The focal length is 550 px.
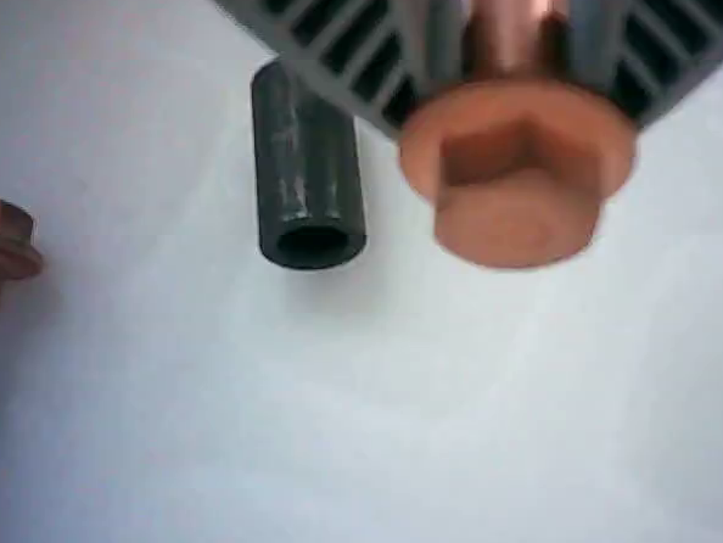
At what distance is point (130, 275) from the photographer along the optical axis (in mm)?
216

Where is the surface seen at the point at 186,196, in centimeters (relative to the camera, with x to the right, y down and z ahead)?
(-6.3, -2.7, 20.1)

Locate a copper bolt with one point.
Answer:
(515, 177)

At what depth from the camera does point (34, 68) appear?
18.1 centimetres

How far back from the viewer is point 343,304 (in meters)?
0.221

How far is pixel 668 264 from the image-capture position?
0.209 m

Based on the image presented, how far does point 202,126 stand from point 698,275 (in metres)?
0.189

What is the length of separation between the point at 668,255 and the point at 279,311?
150 millimetres

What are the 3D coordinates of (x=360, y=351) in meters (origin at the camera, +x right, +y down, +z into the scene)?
(0.000, 0.033, 0.231)

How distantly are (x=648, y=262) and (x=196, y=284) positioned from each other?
172mm

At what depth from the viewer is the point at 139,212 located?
204mm

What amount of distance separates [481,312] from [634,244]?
2.41 inches

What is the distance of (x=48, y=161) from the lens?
19.5 centimetres

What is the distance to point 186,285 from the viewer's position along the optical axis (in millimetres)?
218

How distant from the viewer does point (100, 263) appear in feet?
0.702
